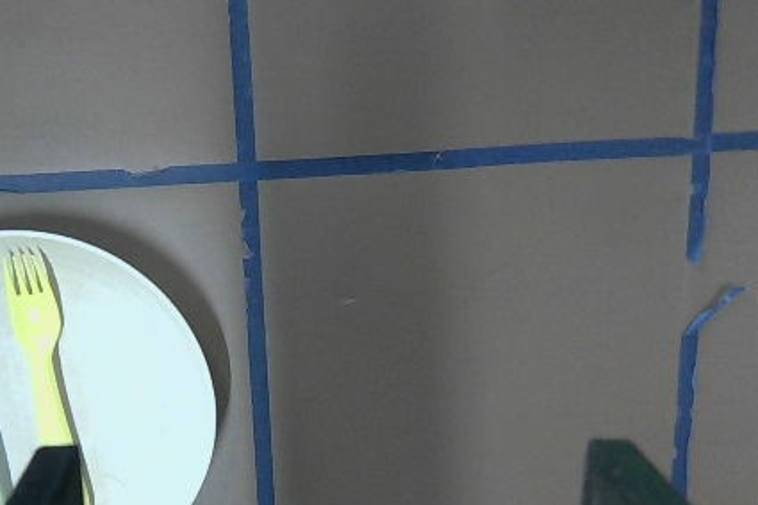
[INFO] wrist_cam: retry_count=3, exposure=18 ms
- Sideways distance, fingertips to the plate at column 141, row 398? Tell me briefly.
- Just about 89 mm to the left.
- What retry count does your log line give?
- 3 retries
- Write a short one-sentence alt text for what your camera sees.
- A yellow fork rests on a white plate beside blue tape lines on a grey-brown surface.
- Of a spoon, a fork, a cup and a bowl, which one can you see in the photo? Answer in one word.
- Fork
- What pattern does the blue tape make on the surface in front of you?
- A rough grid of crossing lines
